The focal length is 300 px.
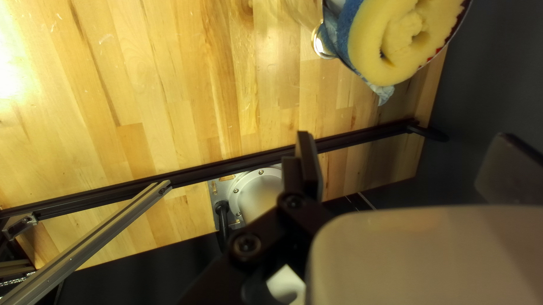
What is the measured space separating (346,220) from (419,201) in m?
0.71

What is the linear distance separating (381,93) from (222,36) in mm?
234

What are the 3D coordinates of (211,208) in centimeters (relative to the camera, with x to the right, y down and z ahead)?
(-10.5, 10.5, 54.9)

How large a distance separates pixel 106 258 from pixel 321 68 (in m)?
0.49

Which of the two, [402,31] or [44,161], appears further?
[44,161]

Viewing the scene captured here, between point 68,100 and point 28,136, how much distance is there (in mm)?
73

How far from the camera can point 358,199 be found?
898 millimetres

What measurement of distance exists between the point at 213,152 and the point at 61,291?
1.916 feet

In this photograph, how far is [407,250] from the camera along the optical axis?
68 millimetres

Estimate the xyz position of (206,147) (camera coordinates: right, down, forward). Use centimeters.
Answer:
(-10.1, -0.6, 48.7)

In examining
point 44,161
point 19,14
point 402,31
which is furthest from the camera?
point 44,161

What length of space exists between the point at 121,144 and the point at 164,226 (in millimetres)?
176

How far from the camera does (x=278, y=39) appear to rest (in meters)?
0.44

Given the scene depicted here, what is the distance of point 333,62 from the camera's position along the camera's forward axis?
1.597 feet

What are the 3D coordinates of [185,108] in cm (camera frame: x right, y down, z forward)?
(-12.3, -6.2, 44.4)

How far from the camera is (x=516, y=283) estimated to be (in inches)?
2.38

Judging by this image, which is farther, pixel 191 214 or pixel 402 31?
pixel 191 214

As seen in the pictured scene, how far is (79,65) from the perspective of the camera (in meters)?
0.37

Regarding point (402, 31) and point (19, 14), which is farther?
point (19, 14)

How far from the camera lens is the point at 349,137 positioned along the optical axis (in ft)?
1.85

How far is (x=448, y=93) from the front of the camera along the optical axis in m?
0.58

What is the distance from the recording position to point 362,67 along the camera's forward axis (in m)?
0.26

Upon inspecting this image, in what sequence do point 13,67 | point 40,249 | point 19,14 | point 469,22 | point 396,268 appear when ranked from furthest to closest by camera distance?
point 469,22
point 40,249
point 13,67
point 19,14
point 396,268
